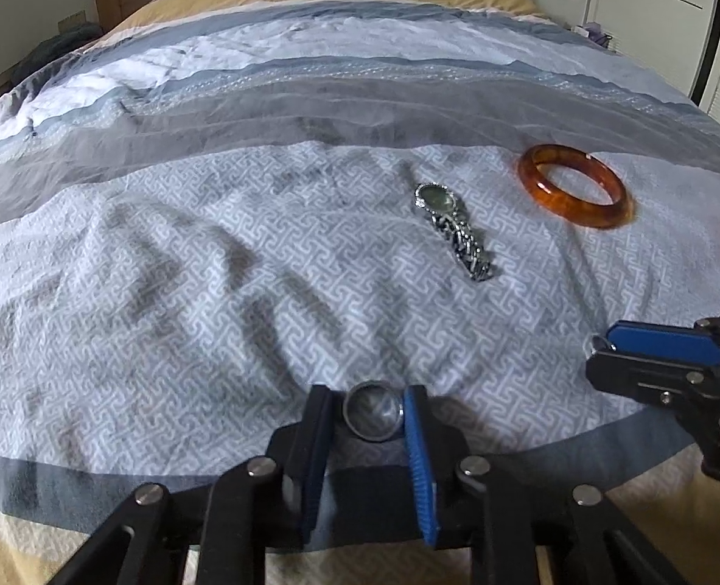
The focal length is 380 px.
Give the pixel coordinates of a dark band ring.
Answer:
(372, 410)

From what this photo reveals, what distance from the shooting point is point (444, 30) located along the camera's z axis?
52.2 cm

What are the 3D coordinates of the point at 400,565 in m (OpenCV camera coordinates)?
(0.010, 0.072, 0.080)

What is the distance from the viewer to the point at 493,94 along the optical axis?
0.958 ft

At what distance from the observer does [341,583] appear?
0.076 m

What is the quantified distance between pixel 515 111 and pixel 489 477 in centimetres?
28.9

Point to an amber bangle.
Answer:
(575, 187)

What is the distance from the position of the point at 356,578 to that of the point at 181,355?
9.2 centimetres

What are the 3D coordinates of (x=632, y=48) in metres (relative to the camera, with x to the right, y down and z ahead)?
(1.238, -1.132, 1.089)

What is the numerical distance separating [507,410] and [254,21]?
819 mm

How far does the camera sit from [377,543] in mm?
84

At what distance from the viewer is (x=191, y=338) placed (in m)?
0.124

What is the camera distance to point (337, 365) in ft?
0.391

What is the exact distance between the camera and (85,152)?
240 millimetres

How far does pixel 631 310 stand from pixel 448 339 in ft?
0.309

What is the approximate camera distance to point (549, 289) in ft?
0.475

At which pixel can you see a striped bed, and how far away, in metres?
(130, 266), 0.146 metres

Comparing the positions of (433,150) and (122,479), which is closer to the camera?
(122,479)

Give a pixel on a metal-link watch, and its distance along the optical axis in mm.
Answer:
[450, 229], 167 mm

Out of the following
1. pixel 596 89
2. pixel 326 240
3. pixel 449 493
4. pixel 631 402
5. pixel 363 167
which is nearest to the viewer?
pixel 449 493

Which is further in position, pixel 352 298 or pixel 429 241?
pixel 429 241
